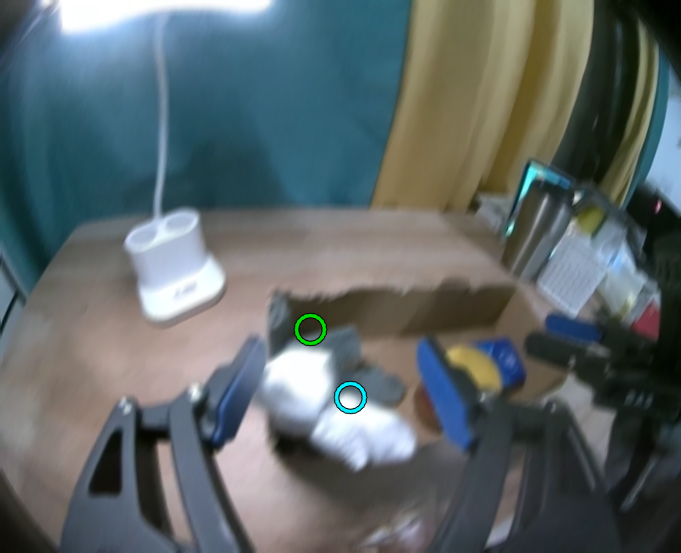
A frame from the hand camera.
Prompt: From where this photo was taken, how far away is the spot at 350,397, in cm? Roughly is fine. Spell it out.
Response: Twelve centimetres.

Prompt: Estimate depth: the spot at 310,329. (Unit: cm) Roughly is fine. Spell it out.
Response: Twenty-three centimetres.

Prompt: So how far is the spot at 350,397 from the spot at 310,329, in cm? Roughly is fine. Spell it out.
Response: Eleven centimetres.

